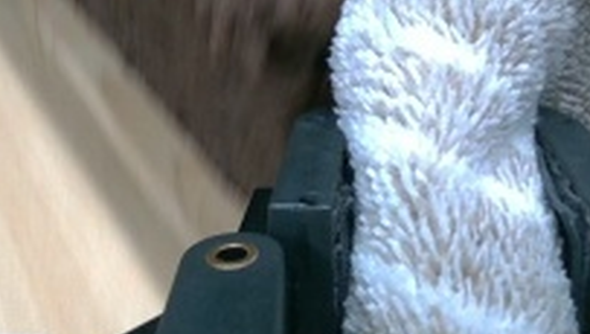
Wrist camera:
### What depth would a depth sensor at the camera report for pixel (126,164)? Give it in centimetres.
Estimated at 23.5 cm.

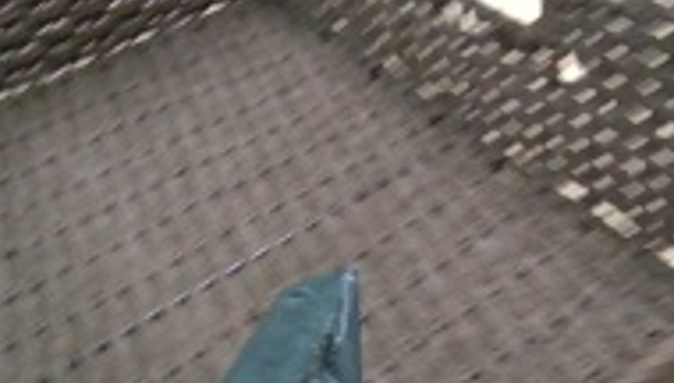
### What depth would a depth sensor at the camera report for pixel (200,306)? Give it in centimetres.
Estimated at 29.5 cm.

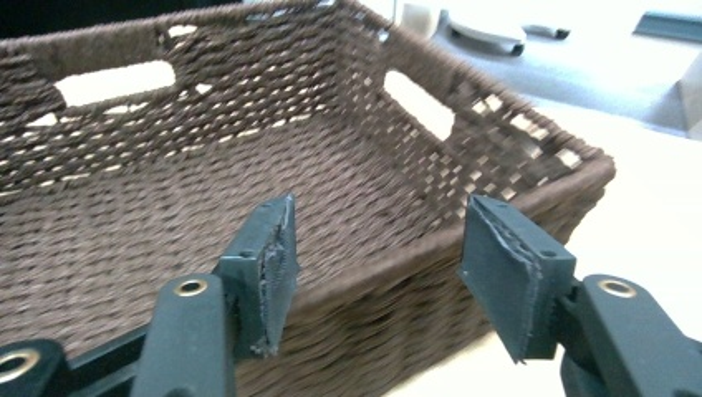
### What depth would a depth sensor at the camera report for pixel (581,91)? Give it in centimetres.
Estimated at 147.9 cm.

